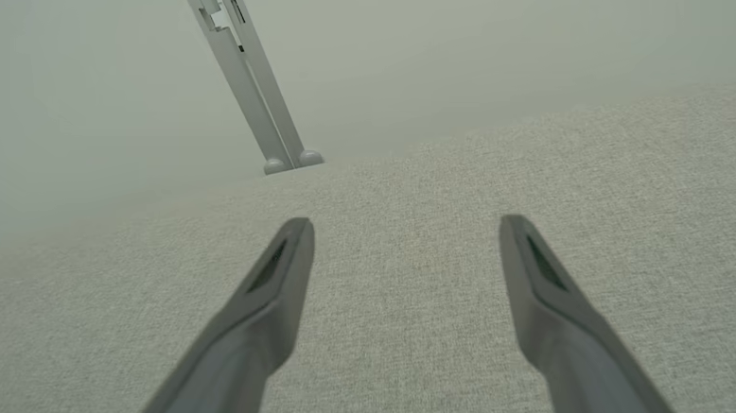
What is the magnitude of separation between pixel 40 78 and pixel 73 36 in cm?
10.7

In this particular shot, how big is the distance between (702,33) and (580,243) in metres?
0.64

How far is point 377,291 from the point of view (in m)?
0.28

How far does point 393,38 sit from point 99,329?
0.56 m

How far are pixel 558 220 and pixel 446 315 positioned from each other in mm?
100

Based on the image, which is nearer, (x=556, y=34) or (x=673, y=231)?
(x=673, y=231)

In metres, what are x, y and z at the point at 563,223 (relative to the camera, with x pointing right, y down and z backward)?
(0.122, 0.011, -0.288)

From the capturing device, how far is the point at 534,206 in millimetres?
310

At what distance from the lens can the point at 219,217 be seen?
42.1cm

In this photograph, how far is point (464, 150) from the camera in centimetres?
41.2

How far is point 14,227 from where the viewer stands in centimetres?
94.9

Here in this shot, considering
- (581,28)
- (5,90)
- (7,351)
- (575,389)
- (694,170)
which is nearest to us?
(575,389)

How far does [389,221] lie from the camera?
13.39 inches

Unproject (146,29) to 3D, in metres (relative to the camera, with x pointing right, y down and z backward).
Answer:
(-0.343, -0.274, -0.723)

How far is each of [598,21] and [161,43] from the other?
0.68 meters

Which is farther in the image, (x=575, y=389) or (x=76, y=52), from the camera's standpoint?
(x=76, y=52)

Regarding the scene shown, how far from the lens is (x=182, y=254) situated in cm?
38.2

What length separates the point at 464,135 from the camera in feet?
1.45

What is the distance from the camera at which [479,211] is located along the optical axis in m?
0.32

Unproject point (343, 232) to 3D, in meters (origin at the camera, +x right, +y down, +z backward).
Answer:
(-0.017, 0.019, -0.343)

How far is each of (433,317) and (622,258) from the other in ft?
0.36

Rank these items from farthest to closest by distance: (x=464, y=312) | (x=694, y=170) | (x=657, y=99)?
(x=657, y=99), (x=694, y=170), (x=464, y=312)
